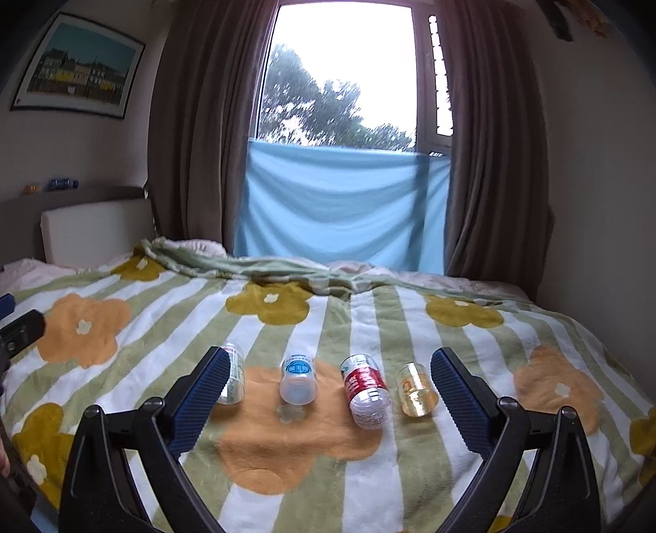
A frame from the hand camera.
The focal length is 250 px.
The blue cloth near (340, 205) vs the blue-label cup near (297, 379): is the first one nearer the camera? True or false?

false

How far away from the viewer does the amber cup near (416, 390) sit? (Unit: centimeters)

35.0 cm

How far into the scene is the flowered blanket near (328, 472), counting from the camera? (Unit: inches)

9.9 in

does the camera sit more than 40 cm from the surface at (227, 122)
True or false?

true

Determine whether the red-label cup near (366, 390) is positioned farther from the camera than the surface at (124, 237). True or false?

false

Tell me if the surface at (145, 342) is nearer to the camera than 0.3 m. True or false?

false

